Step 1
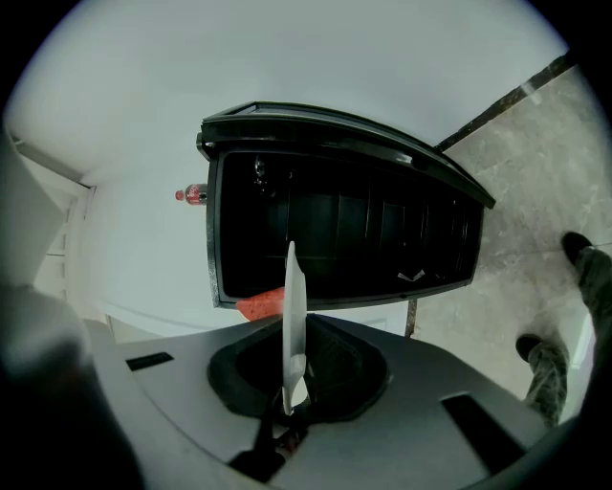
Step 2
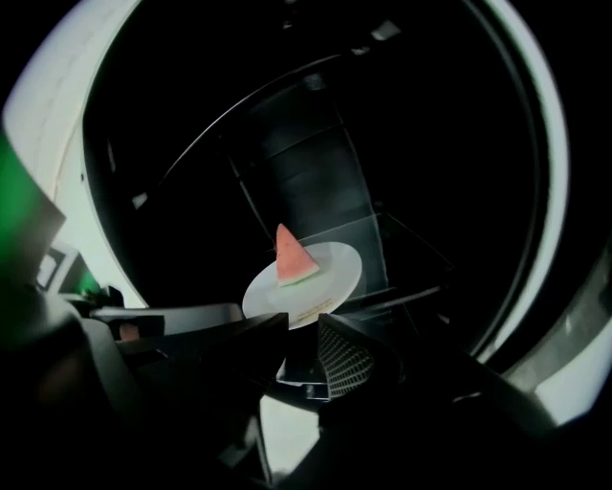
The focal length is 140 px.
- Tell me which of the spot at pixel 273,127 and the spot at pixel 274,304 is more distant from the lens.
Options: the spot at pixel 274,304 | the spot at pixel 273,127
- the spot at pixel 273,127
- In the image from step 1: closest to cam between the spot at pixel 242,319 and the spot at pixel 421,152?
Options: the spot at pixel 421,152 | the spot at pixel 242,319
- the spot at pixel 421,152
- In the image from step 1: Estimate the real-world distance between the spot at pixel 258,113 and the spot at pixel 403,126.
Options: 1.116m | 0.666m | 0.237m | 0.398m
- 0.666m
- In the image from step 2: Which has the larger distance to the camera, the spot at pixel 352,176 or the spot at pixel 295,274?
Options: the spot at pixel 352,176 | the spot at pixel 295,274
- the spot at pixel 352,176
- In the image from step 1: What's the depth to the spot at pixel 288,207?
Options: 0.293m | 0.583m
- 0.583m
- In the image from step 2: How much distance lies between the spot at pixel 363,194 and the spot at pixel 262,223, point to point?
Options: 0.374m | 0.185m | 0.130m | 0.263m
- 0.263m
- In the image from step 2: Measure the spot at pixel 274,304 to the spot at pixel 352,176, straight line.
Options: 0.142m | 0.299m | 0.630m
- 0.299m
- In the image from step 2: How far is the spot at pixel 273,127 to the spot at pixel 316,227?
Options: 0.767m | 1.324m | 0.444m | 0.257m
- 0.257m
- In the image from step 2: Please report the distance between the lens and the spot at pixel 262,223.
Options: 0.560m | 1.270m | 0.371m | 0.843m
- 0.371m
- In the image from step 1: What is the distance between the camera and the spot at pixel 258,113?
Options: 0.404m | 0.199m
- 0.199m
